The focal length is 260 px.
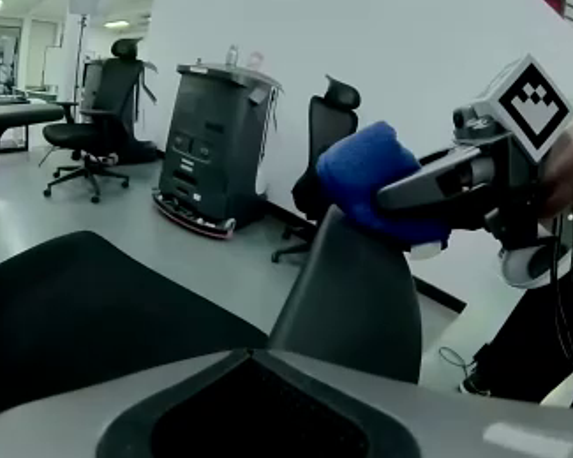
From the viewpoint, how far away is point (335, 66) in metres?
1.763

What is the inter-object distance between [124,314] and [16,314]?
18.1 cm

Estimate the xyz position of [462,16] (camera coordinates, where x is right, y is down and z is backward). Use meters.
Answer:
(1.190, -1.347, -1.312)

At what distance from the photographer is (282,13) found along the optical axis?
5.887ft

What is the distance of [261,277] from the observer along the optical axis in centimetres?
150.3

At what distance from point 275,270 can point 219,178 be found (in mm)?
653

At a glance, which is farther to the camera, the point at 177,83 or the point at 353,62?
the point at 177,83

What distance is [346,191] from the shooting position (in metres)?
0.250

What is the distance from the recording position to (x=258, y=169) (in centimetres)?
184.4

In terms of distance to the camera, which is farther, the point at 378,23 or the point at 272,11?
the point at 272,11

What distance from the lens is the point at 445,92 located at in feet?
4.995

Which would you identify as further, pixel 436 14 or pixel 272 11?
pixel 272 11

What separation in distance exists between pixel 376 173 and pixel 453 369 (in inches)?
60.89

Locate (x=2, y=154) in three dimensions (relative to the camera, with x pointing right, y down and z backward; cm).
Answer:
(-287.0, -77.8, -176.7)

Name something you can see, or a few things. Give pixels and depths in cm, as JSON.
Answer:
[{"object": "seat", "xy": [66, 310], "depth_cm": 33.7}]

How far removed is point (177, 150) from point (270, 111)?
2.206 feet

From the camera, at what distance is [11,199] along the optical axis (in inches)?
49.74

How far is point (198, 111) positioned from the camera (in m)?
1.440
